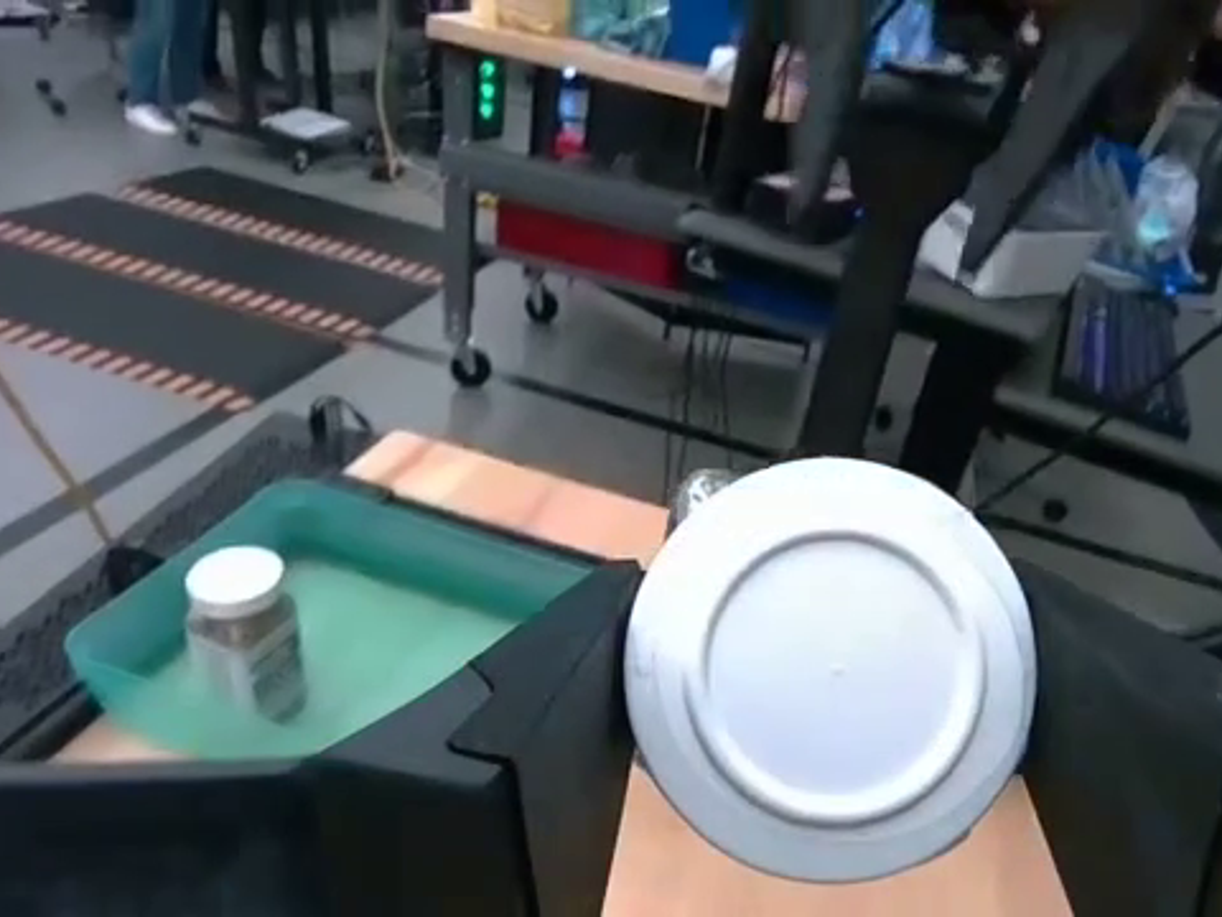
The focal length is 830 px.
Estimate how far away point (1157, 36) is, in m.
0.187
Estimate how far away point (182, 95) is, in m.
3.771
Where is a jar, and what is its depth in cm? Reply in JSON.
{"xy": [245, 612], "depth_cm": 43.3}
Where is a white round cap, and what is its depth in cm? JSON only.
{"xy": [833, 632], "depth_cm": 8.7}
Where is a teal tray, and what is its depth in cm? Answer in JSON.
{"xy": [413, 587], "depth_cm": 60.2}
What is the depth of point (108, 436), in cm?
198.9
